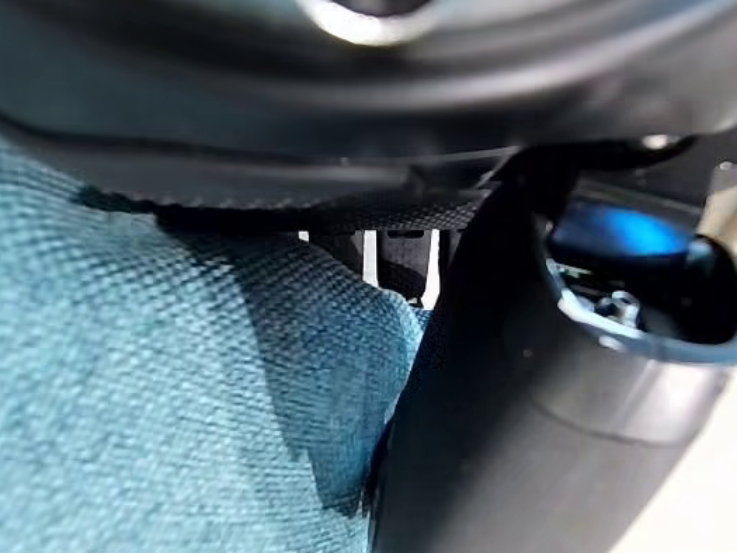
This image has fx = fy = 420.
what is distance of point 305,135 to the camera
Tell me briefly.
I'd say 49 millimeters.
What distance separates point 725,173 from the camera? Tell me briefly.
I'd say 63 millimeters.
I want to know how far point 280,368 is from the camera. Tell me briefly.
Looks like 76 millimeters.
